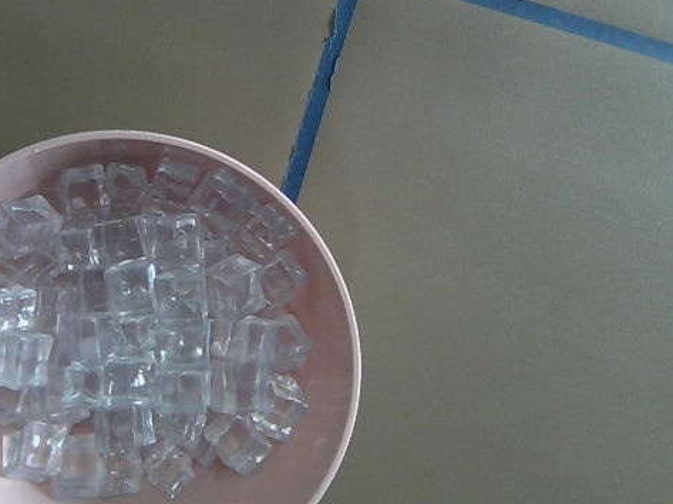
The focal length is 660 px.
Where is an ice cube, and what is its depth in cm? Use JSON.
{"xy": [33, 447], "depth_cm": 32.3}
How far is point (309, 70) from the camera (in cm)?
36.5
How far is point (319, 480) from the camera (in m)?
0.287
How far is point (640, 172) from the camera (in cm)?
36.9
